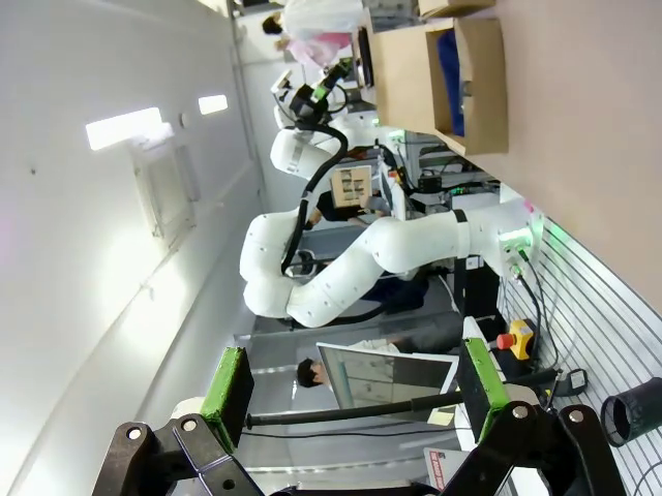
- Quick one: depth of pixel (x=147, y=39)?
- 2.533 meters
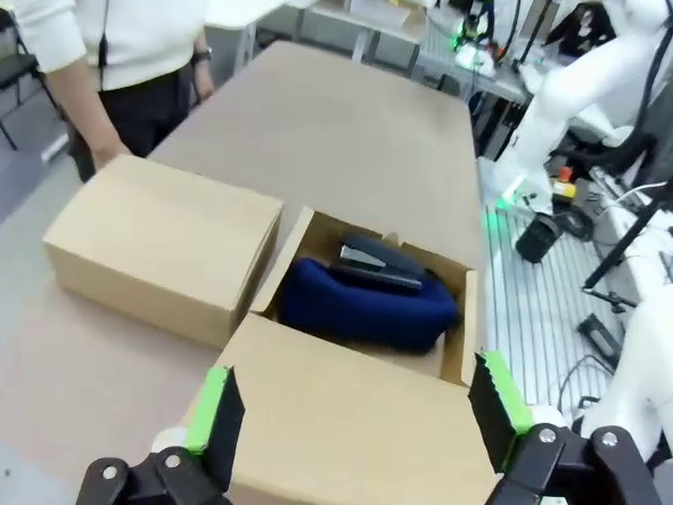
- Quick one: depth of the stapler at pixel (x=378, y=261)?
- 0.517 meters
